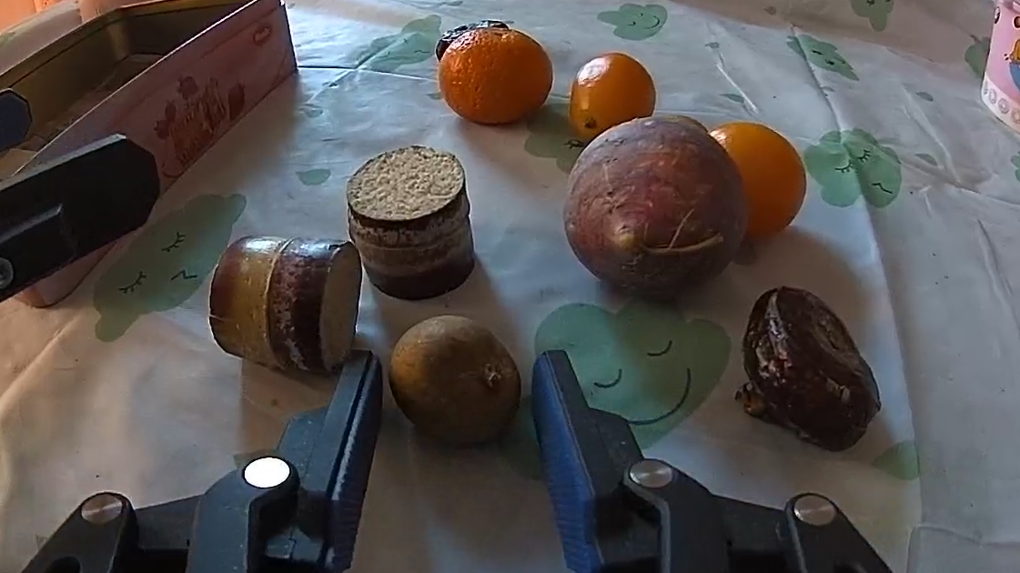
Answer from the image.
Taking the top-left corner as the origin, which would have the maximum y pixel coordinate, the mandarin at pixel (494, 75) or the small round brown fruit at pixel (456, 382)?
the small round brown fruit

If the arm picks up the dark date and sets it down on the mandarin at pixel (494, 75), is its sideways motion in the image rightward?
no

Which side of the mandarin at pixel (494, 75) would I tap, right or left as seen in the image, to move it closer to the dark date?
left

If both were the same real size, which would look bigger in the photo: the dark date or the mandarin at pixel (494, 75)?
the dark date

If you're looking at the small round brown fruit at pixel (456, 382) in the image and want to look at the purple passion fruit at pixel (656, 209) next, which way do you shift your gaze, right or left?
right

